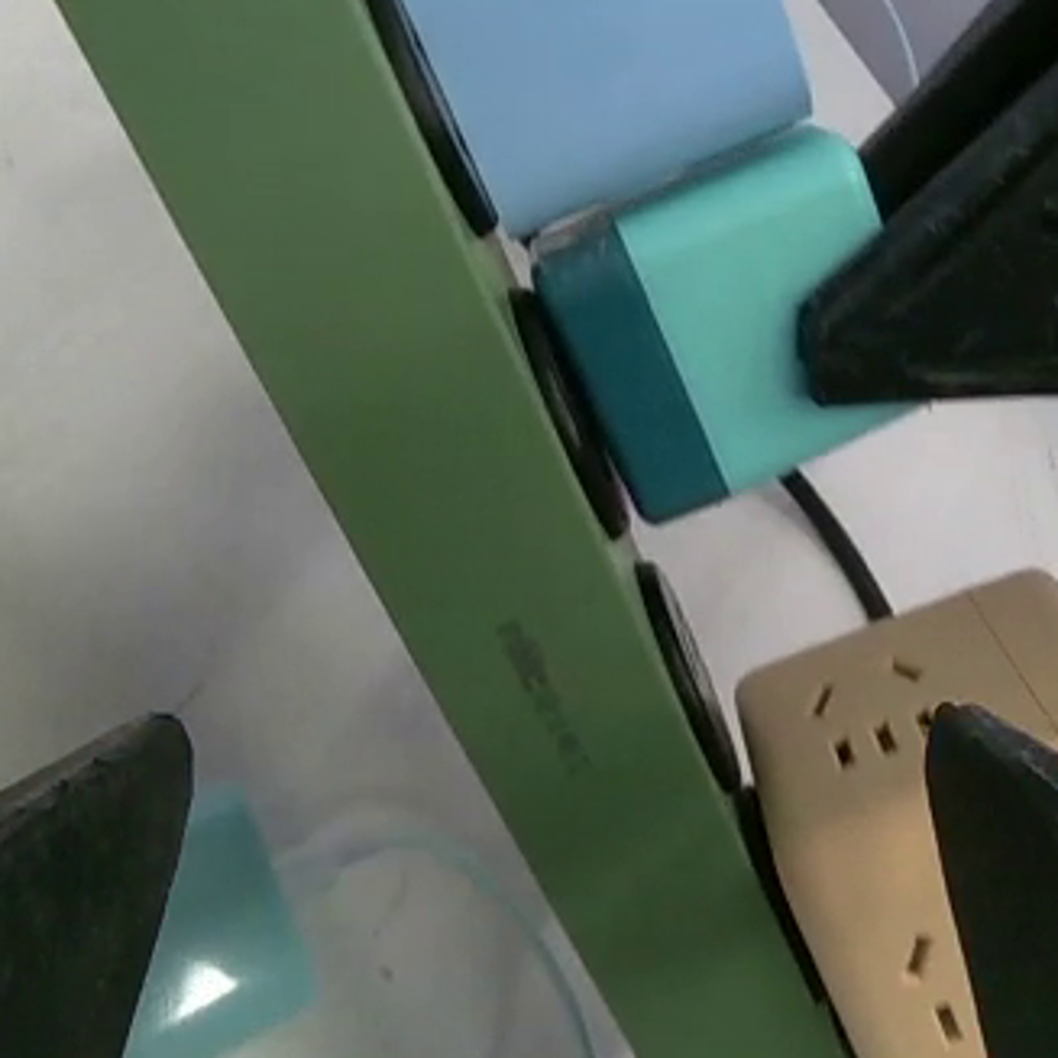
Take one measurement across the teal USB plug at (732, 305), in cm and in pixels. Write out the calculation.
True size ≈ 3.9 cm
Opposite edges: (679, 186), (802, 461)
Size in the image = √((802 - 679)² + (461 - 186)²) = 301 px
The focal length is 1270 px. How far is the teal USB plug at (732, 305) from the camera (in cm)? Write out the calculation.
Distance = focal length × true size / size in the image = 1270 × 3.9 / 301 = 16.5 cm
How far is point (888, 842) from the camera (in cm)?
17.2
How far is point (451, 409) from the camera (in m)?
0.147
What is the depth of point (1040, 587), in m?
0.203
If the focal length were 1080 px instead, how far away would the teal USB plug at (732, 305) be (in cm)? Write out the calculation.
Distance = focal length × true size / size in the image = 1080 × 3.9 / 301 = 14.0 cm
